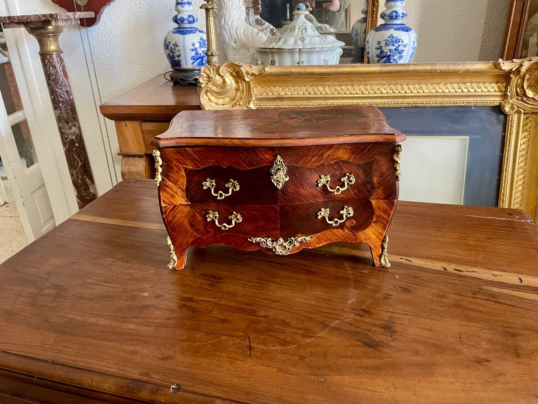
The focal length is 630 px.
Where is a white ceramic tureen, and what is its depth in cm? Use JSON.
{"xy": [299, 44], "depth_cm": 157.9}
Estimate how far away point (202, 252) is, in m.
1.265
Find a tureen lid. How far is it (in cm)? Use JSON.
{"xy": [301, 34], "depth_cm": 159.7}
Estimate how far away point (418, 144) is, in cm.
155.8
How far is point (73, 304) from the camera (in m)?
1.124
